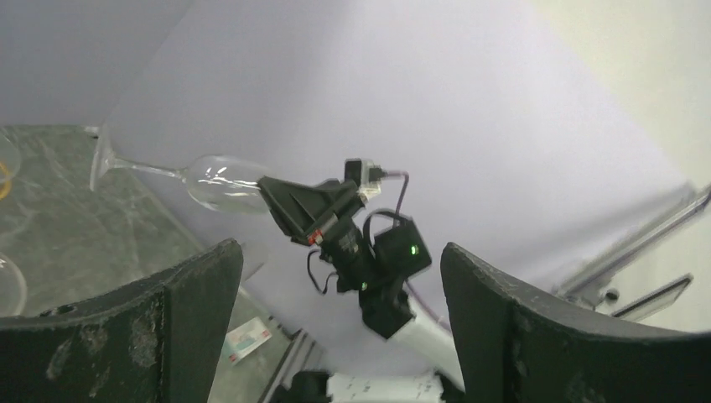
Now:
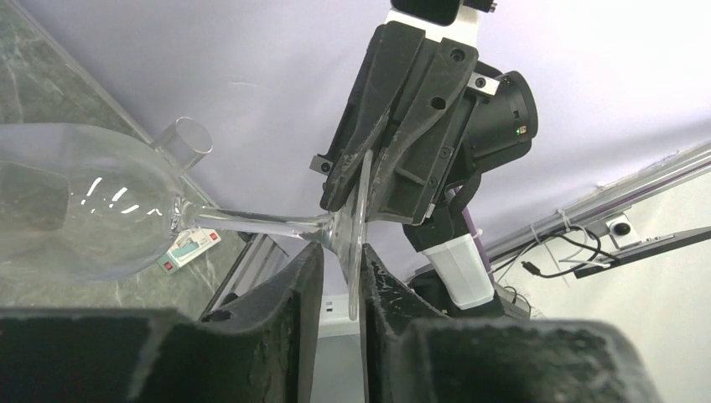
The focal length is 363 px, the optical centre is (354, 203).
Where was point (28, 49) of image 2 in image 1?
[139, 203]
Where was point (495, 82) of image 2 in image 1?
moved
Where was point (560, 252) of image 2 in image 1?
hidden
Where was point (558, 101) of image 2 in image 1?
[528, 196]
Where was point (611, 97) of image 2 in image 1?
[568, 189]
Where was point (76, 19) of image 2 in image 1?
[168, 179]
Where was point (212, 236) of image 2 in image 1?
[264, 333]
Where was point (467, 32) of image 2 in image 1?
moved
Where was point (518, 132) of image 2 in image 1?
moved
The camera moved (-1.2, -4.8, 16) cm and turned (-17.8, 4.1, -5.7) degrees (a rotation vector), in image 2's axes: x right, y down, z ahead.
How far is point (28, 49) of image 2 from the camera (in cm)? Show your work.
Same point in image 1: (139, 203)
Lens distortion: small
Corrected for the turn = (139, 203) rotated by (17.8, -4.1, 5.7) degrees = (94, 58)
Parallax in x = 94 - 28 = 66 px
Pixels from centre = 94 - 354 = -260 px
Depth = (focal length * move right - pixels from centre * move ahead) / parallax = (363 * (-1.2) - (-260) * 16) / 66 = (-435.6 - (-4160)) / 66 = 3724.4 / 66 = 56.4 cm
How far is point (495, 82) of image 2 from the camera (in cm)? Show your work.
Same point in image 1: it moved, so can't triangulate
Depth by eye ~ 20.4 cm
